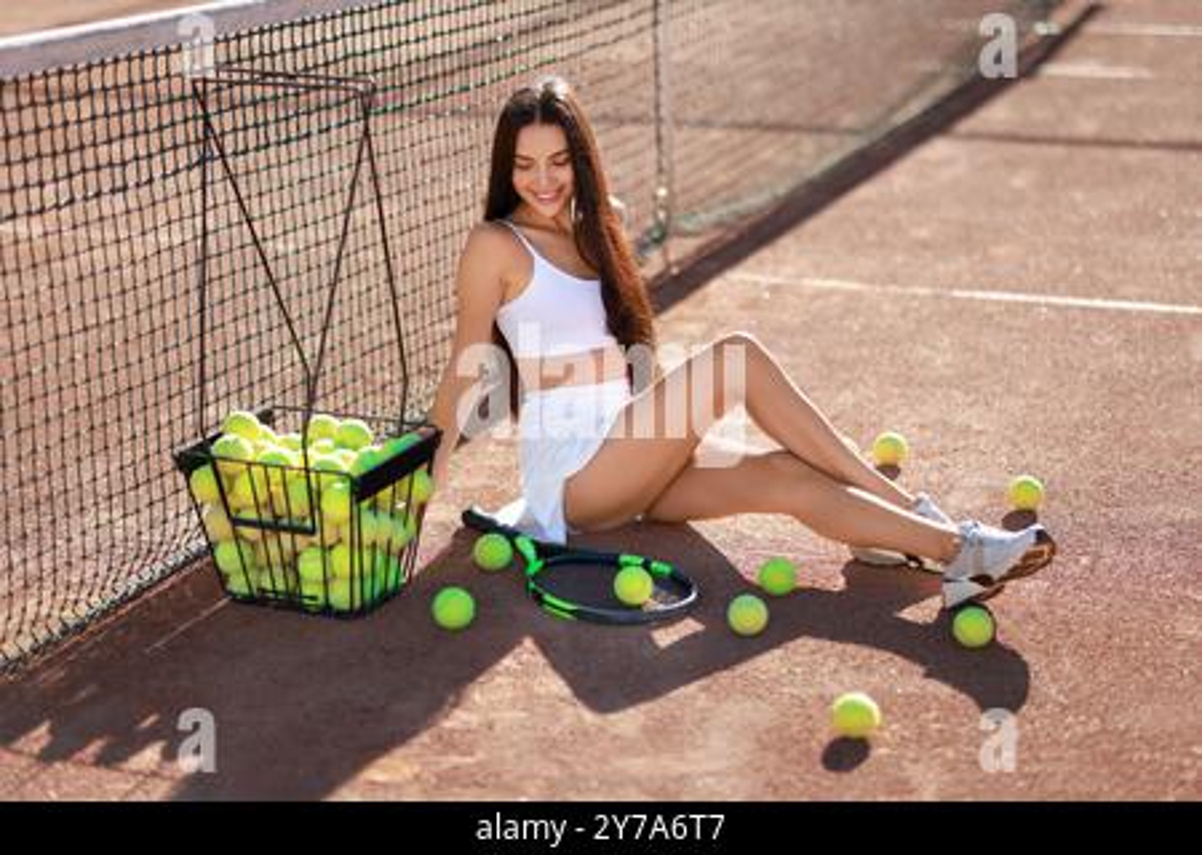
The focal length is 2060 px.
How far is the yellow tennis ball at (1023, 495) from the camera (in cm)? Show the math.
Edge pixels: (1006, 493), (1044, 493)
Actual size ≈ 11.7 cm
Apparent size = 1044 - 1006 = 38 px
Depth = focal length * actual size / apparent size = 2060 * 11.7 / 38 = 634.3 cm
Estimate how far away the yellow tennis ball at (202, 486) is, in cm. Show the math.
Edge pixels: (200, 466), (212, 504)
Actual size ≈ 10.4 cm
Apparent size = sqrt((212 - 200)^2 + (504 - 466)^2) = 40 px
Depth = focal length * actual size / apparent size = 2060 * 10.4 / 40 = 535.6 cm
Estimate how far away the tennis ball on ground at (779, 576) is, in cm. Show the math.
Edge pixels: (756, 576), (797, 576)
Actual size ≈ 11.1 cm
Apparent size = 797 - 756 = 41 px
Depth = focal length * actual size / apparent size = 2060 * 11.1 / 41 = 557.7 cm
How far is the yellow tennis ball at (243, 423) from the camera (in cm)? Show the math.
Edge pixels: (223, 422), (262, 432)
Actual size ≈ 11.0 cm
Apparent size = sqrt((262 - 223)^2 + (432 - 422)^2) = 40 px
Depth = focal length * actual size / apparent size = 2060 * 11.0 / 40 = 566.5 cm
